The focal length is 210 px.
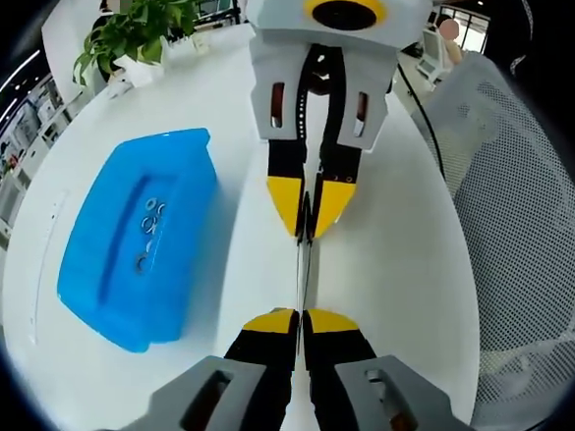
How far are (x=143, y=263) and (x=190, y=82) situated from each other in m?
0.39

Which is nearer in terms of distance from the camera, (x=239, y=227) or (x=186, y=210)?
(x=186, y=210)

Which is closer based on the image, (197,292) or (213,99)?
(197,292)

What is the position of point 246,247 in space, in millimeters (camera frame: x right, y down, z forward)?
(-31, 24, 154)

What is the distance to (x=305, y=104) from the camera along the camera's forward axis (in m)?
0.11

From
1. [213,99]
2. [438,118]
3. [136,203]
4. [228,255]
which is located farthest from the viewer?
[213,99]

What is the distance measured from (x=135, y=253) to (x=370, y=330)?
0.20 metres

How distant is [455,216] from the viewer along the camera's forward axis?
0.520ft

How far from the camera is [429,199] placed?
0.17 meters

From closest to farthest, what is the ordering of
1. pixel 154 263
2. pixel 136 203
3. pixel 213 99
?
pixel 154 263 → pixel 136 203 → pixel 213 99

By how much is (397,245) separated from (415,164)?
108 millimetres

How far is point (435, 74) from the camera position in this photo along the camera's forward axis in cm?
117.3

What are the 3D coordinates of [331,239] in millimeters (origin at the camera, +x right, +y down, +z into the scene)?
(33, 18, 155)

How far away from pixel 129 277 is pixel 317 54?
217 millimetres

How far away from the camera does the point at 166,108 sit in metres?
0.29

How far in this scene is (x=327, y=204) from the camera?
12.8 centimetres

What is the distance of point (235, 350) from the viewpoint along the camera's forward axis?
0.208 feet

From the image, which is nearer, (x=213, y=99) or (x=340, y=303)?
(x=340, y=303)

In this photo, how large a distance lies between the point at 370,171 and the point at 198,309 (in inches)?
7.61

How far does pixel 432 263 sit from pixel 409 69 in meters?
3.32

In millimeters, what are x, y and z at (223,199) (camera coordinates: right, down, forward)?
(-57, -14, 178)

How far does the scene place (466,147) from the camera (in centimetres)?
19.2

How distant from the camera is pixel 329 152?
0.379ft
